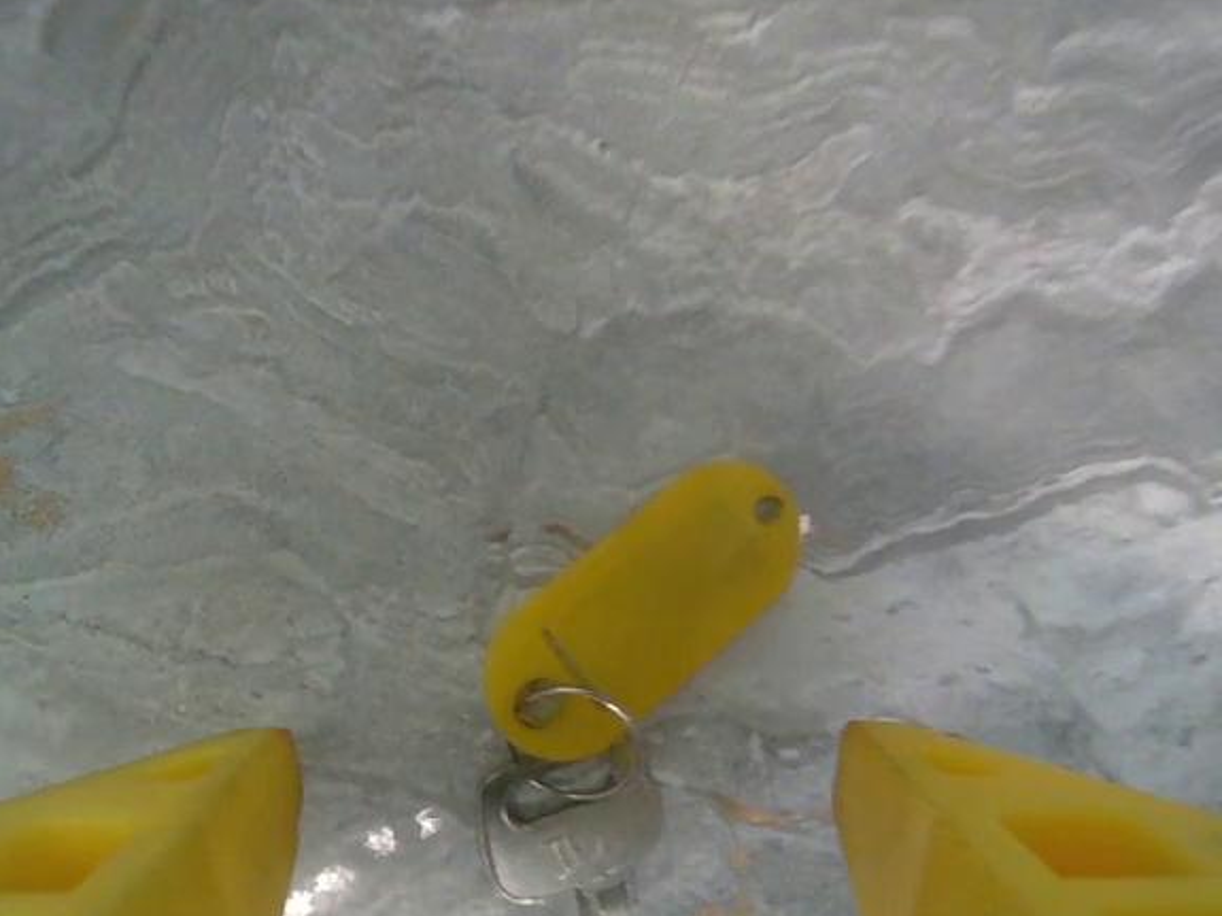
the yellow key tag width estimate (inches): 0.9
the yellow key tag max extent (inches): 1.9
